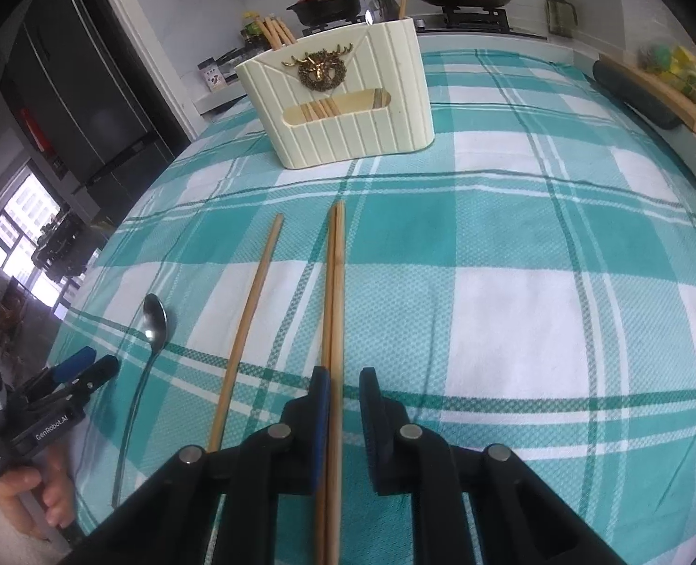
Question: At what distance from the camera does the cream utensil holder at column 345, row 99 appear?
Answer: The camera sees the cream utensil holder at column 345, row 99 at a depth of 20.7 centimeters.

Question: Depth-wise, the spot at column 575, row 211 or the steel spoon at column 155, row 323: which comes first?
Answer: Comparing the spot at column 575, row 211 and the steel spoon at column 155, row 323, the smaller distance from the camera belongs to the spot at column 575, row 211.

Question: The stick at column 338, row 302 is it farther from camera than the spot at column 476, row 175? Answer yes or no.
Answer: no

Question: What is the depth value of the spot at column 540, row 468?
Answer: The distance between the camera and the spot at column 540, row 468 comes out to 8.5 centimeters.

